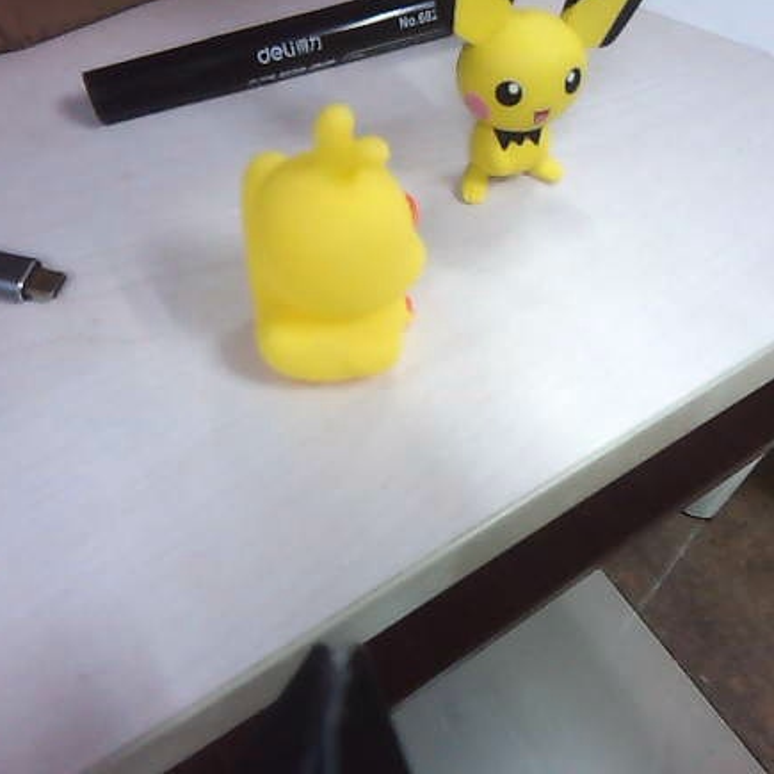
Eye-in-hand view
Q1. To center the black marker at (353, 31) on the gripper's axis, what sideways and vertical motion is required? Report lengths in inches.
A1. 0.6 in left, 1.7 in up

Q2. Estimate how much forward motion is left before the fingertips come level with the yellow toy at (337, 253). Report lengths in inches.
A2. around 3.4 in

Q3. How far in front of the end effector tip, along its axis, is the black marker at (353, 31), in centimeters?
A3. around 21.1 cm

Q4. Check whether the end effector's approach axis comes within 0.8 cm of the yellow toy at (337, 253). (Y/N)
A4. N

